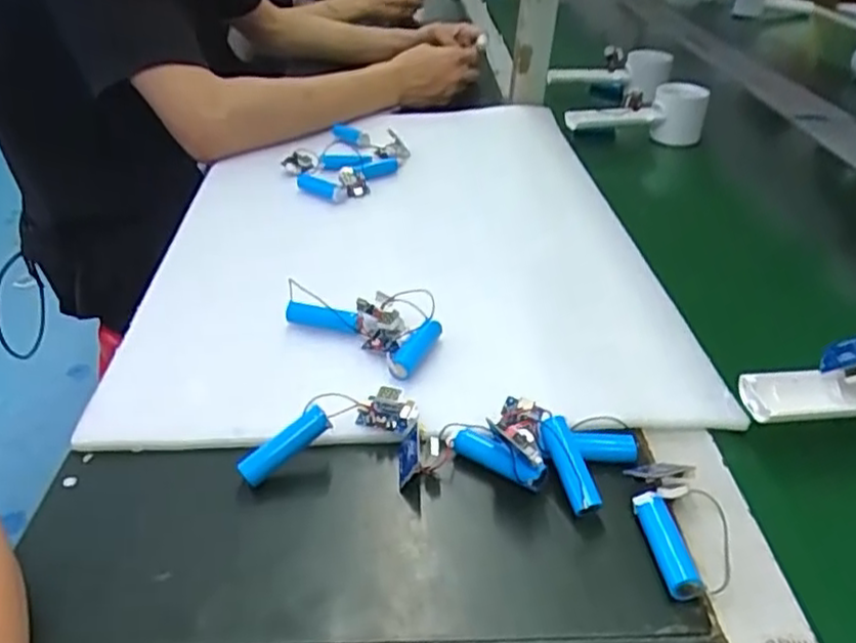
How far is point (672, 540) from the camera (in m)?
0.322
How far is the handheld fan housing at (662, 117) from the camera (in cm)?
82.5
